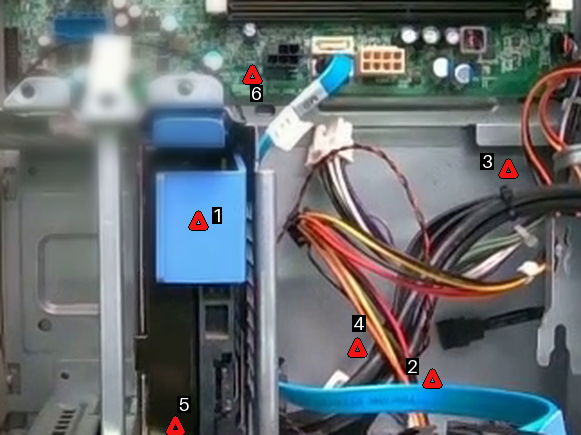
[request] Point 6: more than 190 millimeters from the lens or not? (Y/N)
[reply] Y
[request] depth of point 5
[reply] roughly 170 millimeters
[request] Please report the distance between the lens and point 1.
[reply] roughly 164 millimeters
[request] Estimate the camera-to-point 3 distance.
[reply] roughly 335 millimeters
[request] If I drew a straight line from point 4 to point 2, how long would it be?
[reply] roughly 40 millimeters
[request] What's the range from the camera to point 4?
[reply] roughly 330 millimeters
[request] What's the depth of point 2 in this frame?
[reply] roughly 342 millimeters
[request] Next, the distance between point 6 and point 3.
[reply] roughly 123 millimeters
